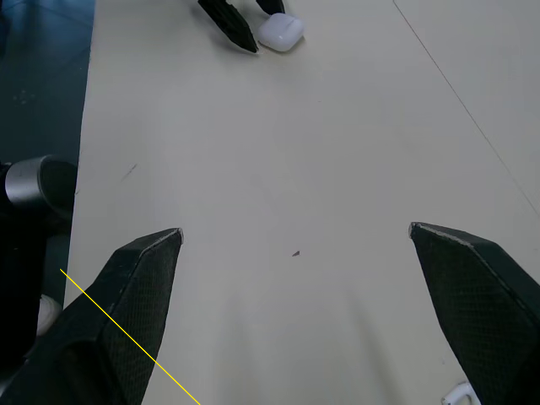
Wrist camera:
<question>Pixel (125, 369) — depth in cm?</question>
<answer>6 centimeters.</answer>
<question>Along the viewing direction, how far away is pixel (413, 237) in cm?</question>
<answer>Its depth is about 10 centimeters.</answer>
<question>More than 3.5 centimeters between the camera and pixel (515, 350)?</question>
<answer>yes</answer>
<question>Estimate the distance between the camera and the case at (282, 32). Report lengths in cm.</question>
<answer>The case at (282, 32) sits about 36 centimeters away.</answer>
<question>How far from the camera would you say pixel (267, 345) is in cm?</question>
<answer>21 centimeters or so.</answer>
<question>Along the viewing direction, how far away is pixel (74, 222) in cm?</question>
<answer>It's about 25 centimeters away.</answer>
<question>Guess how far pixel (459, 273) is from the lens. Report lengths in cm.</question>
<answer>The depth is 8 centimeters.</answer>
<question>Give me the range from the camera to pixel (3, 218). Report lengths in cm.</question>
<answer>Its depth is about 31 centimeters.</answer>
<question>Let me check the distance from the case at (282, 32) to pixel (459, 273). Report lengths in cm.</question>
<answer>It's about 35 centimeters.</answer>
